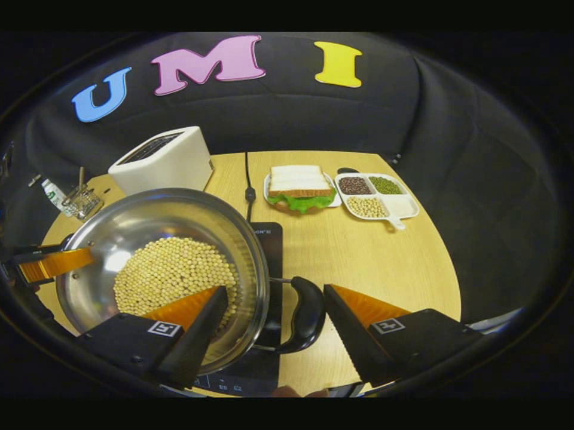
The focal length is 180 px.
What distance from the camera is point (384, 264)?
226 millimetres

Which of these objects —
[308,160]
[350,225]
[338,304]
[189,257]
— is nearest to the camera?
[338,304]

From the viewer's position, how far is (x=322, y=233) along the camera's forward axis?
267mm

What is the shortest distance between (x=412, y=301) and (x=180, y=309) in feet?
0.953

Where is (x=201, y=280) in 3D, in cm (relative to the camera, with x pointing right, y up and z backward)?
(-8.9, -7.6, -16.1)

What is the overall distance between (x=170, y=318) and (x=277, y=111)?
56.5 centimetres

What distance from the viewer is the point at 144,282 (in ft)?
0.479

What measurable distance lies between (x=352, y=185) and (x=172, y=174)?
1.071 feet

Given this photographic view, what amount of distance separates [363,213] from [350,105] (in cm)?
40.8

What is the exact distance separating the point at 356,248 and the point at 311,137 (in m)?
0.448

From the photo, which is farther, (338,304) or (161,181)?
(161,181)

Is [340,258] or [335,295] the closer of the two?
[335,295]

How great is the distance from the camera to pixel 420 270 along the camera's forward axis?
8.55 inches

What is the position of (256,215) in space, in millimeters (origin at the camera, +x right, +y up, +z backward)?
(-50, -1, -293)

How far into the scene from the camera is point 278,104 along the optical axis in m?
0.424

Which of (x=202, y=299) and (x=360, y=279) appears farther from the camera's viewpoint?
(x=360, y=279)

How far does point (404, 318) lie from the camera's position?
65 millimetres

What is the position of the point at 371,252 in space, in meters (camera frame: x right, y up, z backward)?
(0.127, -0.060, -0.242)

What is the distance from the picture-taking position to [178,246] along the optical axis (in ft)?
0.607

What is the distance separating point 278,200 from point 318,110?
0.387 metres

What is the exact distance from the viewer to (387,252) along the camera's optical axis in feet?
0.785

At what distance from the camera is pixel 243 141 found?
533 mm

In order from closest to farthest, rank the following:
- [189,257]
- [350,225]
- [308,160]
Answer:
[189,257]
[350,225]
[308,160]
